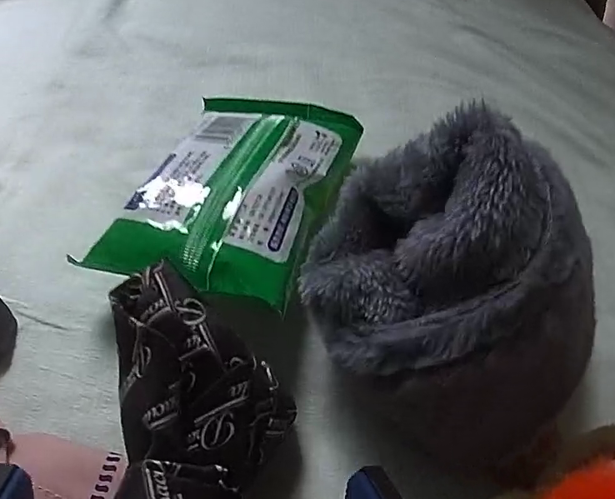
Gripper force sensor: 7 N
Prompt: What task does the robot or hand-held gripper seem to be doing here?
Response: It seems to be picking up or sorting assorted soft items.

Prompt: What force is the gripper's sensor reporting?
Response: The gripper's force sensor is reporting 7 N.

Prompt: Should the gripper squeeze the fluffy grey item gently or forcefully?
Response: Gently

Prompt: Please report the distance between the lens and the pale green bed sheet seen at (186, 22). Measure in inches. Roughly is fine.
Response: The pale green bed sheet seen at (186, 22) sits about 13 in away.

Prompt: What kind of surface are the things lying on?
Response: They are lying on a pale, slightly wrinkled cloth that looks like a bed sheet.

